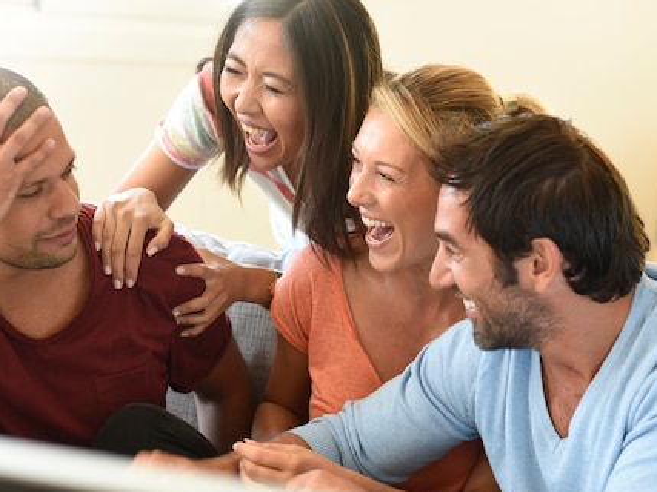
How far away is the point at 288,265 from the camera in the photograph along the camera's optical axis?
203cm

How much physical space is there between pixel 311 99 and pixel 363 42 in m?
0.13

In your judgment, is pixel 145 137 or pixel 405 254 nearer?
pixel 405 254

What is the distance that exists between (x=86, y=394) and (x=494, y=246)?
613 millimetres

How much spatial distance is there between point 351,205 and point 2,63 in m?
1.94

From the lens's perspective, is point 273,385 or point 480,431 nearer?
point 480,431

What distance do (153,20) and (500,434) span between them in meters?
2.40

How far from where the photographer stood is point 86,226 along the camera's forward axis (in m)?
1.81

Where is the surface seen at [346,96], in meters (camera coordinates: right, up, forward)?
(0.03, 0.22, 1.99)

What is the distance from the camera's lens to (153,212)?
185 cm

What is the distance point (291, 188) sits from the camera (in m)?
2.28

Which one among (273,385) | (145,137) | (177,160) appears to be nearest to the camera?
(273,385)

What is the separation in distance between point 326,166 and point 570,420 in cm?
60

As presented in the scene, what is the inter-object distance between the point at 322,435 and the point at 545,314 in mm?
379

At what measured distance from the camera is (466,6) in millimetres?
4061

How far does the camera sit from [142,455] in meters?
1.60

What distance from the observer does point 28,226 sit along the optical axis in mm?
1633

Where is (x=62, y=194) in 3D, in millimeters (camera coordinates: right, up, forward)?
(-328, 64, 1640)

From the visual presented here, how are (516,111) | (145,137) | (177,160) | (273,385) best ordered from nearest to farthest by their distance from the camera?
(516,111), (273,385), (177,160), (145,137)

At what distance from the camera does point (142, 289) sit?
182 centimetres

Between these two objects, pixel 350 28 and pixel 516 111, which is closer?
pixel 516 111

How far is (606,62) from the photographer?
427cm

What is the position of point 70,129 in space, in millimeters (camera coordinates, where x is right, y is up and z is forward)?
(-712, 320, 3662)
